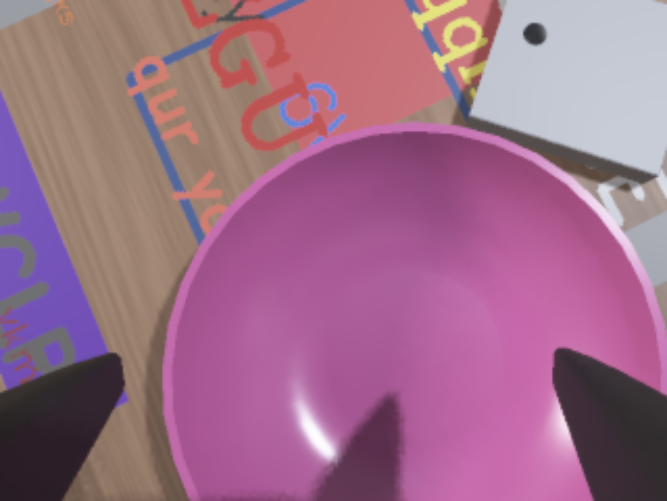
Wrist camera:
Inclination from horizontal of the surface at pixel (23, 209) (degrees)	0
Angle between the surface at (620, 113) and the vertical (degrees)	90
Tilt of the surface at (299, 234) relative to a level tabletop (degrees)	44
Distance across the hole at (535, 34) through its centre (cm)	1
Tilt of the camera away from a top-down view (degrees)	8
